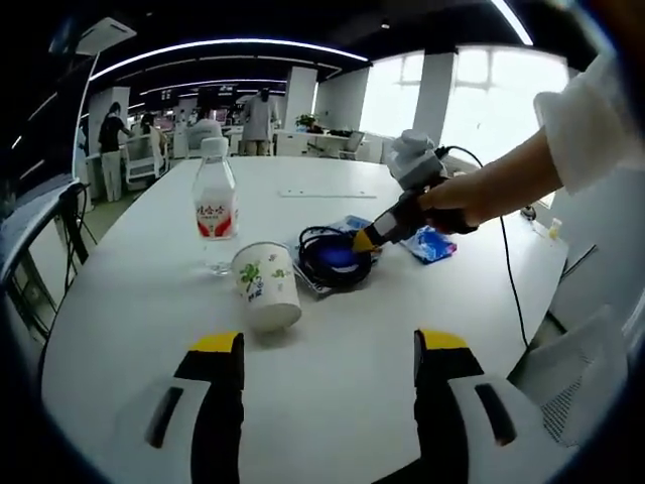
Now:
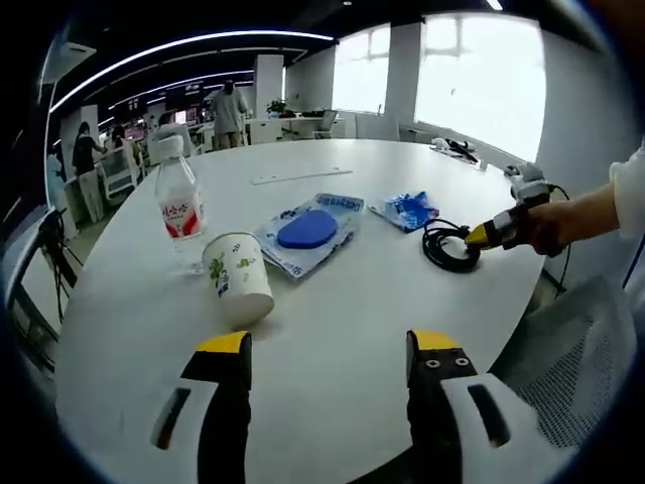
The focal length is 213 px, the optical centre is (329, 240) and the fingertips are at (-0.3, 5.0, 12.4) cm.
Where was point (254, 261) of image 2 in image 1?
[288, 273]
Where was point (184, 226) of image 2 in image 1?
[218, 227]
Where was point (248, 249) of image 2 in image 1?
[284, 261]
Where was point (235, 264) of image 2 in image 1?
[270, 273]
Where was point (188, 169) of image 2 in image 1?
[229, 173]
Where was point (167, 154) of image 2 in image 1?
[210, 154]
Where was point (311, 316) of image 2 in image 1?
[332, 331]
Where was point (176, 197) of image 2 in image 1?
[213, 197]
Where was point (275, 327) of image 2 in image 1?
[297, 337]
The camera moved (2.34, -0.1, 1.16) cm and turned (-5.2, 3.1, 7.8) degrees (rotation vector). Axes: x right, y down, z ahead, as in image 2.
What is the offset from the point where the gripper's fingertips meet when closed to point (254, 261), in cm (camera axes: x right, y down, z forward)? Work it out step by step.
In image 1: (288, 273)
Lens distortion: too large to triangulate
Estimated depth: about 20.1 cm
Right of the camera: about -7.4 cm
Down from the camera: about 2.1 cm
From the fingertips = (right, down, depth) - fingertips = (-7.4, 2.1, 20.1) - (-0.3, 5.0, 12.4) = (-7.1, -2.9, 7.7) cm
If I closed now, would that point be between the fingertips? no
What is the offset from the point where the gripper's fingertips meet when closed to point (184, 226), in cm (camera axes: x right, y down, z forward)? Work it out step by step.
In image 1: (218, 227)
Lens distortion: too large to triangulate
Estimated depth: about 20.2 cm
Right of the camera: about -16.5 cm
Down from the camera: about -1.6 cm
From the fingertips = (right, down, depth) - fingertips = (-16.5, -1.6, 20.2) - (-0.3, 5.0, 12.4) = (-16.2, -6.6, 7.8) cm
If I closed now, would that point be between the fingertips? no
